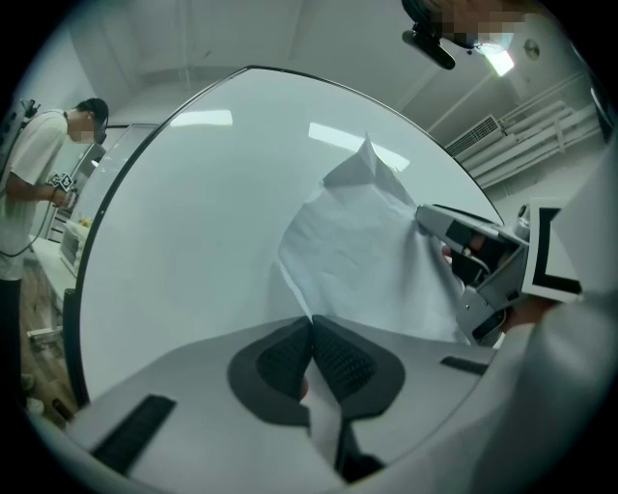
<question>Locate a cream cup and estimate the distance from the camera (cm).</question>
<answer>Not in the image</answer>
